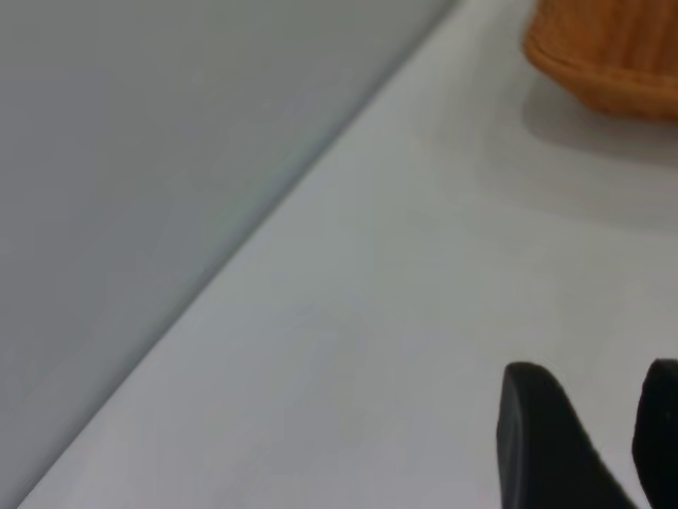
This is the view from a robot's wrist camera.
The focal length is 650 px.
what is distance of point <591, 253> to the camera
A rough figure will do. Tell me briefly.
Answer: The z-distance from the camera to point <591, 253> is 19 inches.
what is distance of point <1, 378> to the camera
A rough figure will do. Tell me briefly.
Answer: The z-distance from the camera to point <1, 378> is 20 inches.
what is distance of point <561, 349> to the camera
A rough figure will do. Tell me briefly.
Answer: The z-distance from the camera to point <561, 349> is 18 inches.
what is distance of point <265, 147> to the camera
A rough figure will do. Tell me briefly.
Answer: The z-distance from the camera to point <265, 147> is 23 inches.
